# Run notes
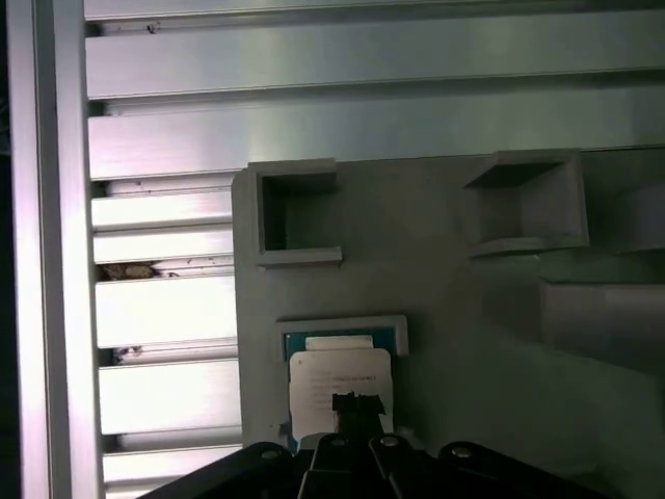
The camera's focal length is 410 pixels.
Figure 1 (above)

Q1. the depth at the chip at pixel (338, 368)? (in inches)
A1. Somewhere near 6.8 inches.

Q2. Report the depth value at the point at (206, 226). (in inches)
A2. That's 7.7 inches.

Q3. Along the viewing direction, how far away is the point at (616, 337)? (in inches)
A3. Its depth is about 5.7 inches.

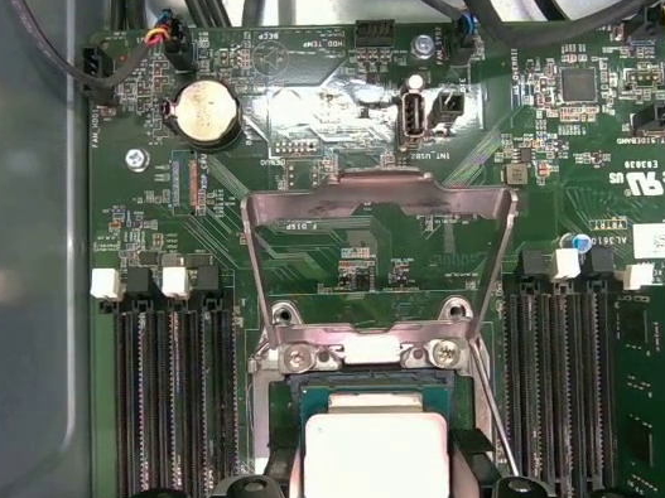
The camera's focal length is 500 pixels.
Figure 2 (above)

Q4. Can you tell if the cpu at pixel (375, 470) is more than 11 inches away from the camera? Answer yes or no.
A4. No

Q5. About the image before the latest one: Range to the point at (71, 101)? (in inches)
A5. The camera is 7.7 inches from the point at (71, 101).

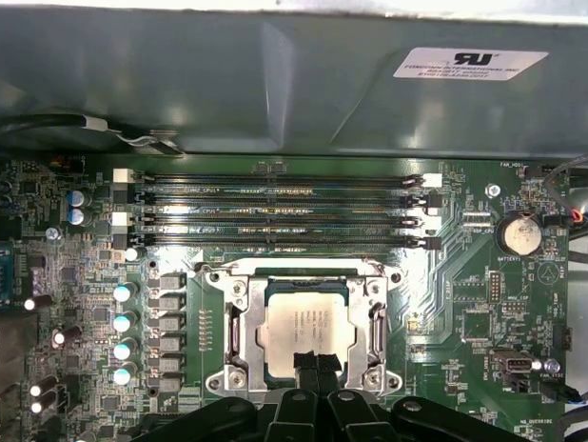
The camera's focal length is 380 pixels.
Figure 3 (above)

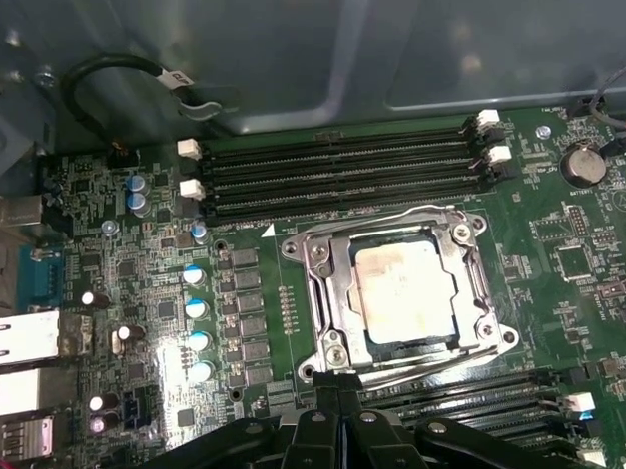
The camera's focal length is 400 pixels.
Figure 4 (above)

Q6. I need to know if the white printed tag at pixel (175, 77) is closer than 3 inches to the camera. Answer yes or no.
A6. No

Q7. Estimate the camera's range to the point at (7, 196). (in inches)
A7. Roughly 6.4 inches from the viewpoint.

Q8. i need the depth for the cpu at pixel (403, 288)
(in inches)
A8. The camera is 7.1 inches from the cpu at pixel (403, 288).

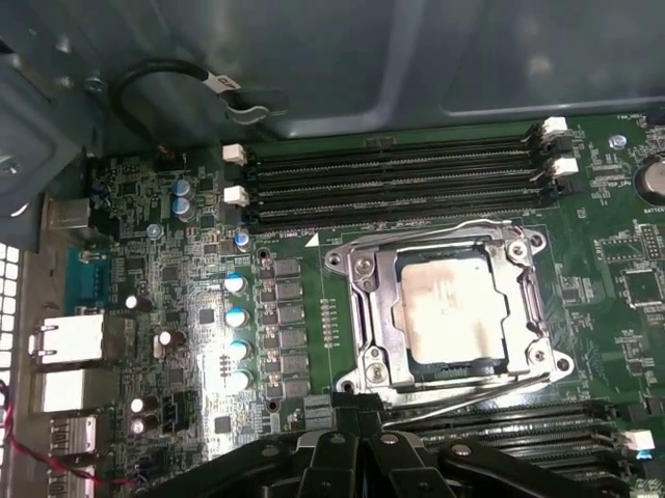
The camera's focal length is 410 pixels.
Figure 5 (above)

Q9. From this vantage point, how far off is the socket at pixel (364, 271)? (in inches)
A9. The socket at pixel (364, 271) sits about 7.3 inches away.

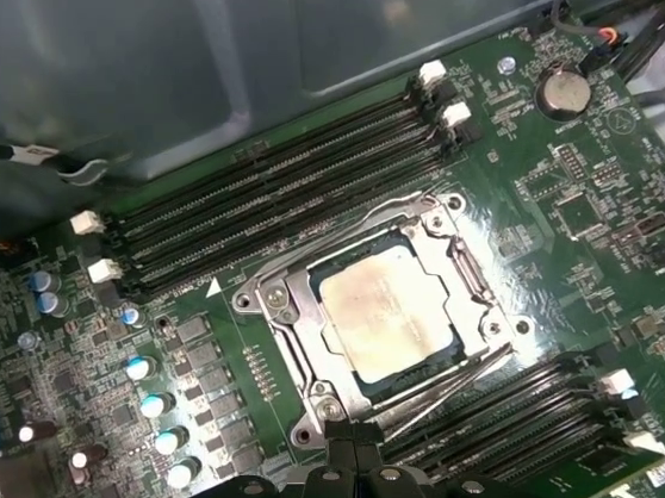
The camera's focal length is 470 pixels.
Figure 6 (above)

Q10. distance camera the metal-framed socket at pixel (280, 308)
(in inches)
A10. Roughly 7.2 inches from the viewpoint.

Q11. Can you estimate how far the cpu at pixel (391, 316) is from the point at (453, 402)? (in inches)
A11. They're about 1.6 inches apart.

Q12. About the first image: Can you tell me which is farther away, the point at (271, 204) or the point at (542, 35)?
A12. The point at (542, 35) is farther.

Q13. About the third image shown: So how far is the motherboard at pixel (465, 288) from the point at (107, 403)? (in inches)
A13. Looks like 7.9 inches.

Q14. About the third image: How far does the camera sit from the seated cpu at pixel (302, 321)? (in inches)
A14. Close to 7.5 inches.

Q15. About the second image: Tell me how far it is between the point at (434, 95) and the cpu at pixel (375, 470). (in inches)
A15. The distance is about 4.7 inches.

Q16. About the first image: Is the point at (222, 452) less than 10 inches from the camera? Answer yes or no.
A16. Yes

